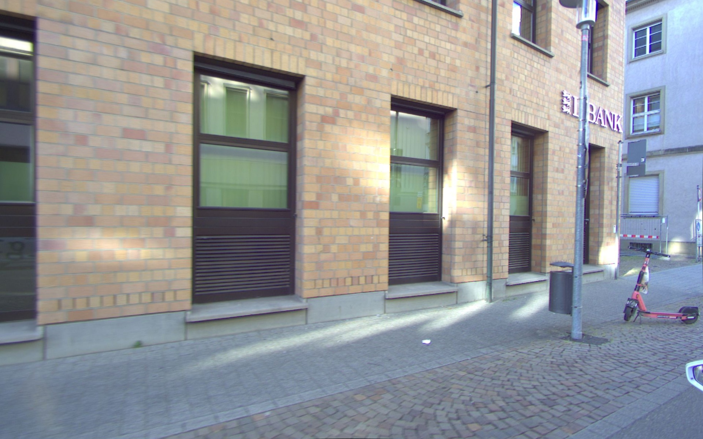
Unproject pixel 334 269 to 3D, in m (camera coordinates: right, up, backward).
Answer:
(-0.31, -0.70, -5.51)

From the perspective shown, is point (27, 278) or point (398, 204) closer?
point (27, 278)

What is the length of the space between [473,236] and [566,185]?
368 cm

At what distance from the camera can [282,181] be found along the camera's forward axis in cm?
569

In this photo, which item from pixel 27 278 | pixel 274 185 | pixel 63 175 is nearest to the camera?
pixel 63 175

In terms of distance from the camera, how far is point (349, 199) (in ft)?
18.3

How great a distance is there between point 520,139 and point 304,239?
20.3ft

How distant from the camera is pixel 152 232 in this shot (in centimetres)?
431

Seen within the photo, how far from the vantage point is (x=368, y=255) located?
5.80 m

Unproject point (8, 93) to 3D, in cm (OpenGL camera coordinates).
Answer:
(-598, 215, -625)

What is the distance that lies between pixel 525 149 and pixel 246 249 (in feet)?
22.7

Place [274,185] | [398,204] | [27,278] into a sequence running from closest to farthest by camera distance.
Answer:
[27,278] → [274,185] → [398,204]

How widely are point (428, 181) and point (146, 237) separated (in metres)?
5.01

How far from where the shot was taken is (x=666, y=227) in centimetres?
1858

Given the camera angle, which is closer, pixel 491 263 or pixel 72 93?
pixel 72 93

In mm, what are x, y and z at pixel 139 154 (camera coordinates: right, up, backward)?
(-2503, 755, -4205)

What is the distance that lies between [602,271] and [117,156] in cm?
1160

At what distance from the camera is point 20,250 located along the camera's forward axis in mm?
4216

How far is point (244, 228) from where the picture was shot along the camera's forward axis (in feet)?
17.1

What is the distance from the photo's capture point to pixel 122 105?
415 centimetres

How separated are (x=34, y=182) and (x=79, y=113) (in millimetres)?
837

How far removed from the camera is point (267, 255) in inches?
211

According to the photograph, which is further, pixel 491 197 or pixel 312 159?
pixel 491 197
